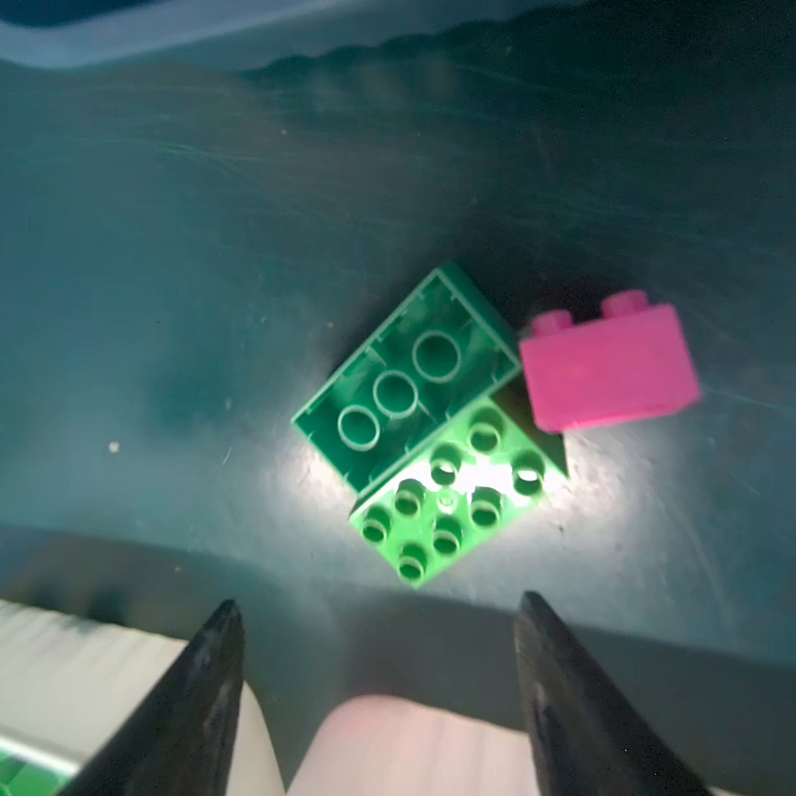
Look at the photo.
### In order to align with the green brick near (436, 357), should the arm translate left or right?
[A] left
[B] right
B

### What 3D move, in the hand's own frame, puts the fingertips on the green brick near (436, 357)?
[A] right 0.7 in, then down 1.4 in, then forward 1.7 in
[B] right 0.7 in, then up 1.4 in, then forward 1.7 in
B

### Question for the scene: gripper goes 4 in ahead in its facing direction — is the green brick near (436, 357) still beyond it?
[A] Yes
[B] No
B

